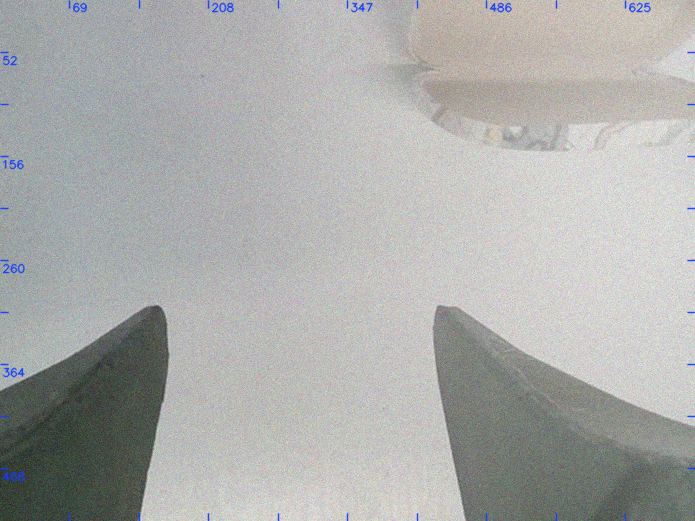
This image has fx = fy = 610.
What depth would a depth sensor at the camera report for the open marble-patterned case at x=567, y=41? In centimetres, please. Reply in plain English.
Around 28.6 cm.
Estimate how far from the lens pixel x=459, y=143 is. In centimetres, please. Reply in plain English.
I'd estimate 27.8 cm.
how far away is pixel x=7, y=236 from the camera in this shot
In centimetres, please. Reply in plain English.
It's about 20.3 cm away.
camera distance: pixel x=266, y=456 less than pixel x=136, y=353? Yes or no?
no
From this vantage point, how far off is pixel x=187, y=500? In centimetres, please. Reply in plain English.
I'd say 22.5 cm.
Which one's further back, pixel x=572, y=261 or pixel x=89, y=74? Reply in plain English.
The farther one is pixel x=572, y=261.
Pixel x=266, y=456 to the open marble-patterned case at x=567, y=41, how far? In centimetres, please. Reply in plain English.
Straight line: 22.8 cm.
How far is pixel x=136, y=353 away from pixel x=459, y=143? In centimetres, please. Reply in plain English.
It's about 19.8 cm.
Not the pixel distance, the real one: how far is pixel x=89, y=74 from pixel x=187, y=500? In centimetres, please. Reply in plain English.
It comes to 16.2 cm.
